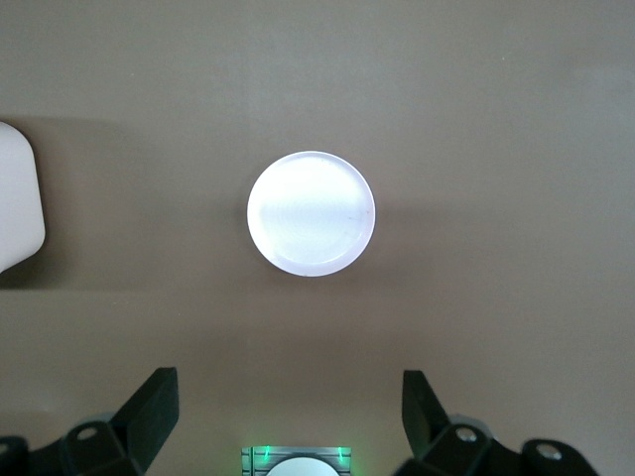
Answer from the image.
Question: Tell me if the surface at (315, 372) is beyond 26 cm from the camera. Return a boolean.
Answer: True

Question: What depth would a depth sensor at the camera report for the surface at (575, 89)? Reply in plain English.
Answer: It's roughly 53.2 cm from the lens.

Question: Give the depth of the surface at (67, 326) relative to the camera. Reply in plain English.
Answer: Close to 61.6 cm.

